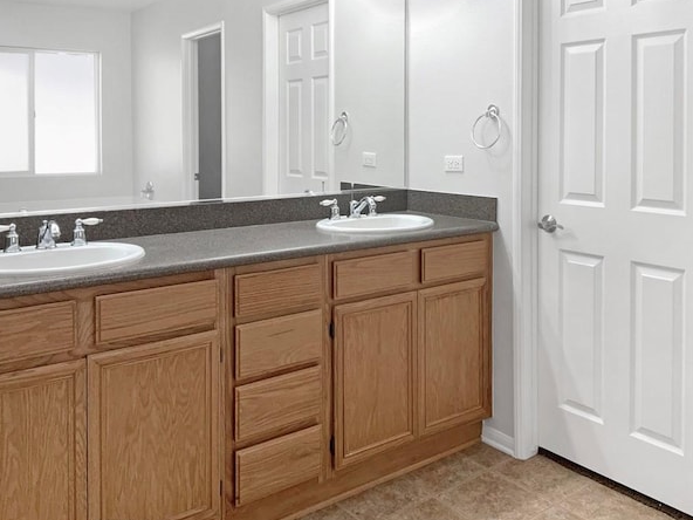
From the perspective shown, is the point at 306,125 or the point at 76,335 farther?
the point at 306,125

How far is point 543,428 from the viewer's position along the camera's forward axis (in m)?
2.78

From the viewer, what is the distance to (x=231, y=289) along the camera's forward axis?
6.81ft

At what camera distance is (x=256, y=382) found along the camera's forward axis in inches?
85.3

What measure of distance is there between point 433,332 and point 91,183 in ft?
4.39

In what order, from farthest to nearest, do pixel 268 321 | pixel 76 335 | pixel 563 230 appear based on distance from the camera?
pixel 563 230, pixel 268 321, pixel 76 335

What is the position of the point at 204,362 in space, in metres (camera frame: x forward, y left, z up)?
(2.04, 0.42, -0.30)

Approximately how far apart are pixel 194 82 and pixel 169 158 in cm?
31

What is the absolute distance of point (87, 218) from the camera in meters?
2.33

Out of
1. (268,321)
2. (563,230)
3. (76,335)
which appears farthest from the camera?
(563,230)

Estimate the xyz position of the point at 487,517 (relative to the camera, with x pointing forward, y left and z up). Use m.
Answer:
(2.36, -0.48, -0.87)

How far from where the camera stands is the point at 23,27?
2.18 m

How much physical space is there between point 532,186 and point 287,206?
3.18 ft

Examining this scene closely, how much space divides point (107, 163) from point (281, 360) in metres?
0.92

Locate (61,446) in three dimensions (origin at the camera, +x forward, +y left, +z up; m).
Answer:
(1.81, 0.74, -0.48)

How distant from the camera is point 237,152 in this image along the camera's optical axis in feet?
8.87

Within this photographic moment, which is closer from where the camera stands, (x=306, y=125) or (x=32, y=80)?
(x=32, y=80)

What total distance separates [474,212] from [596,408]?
886 mm

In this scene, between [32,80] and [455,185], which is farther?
[455,185]

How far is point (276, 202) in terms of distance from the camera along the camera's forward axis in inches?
110

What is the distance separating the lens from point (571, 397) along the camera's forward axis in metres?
2.67

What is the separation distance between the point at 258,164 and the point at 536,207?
3.64 ft

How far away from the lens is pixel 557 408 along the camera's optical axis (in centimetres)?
272
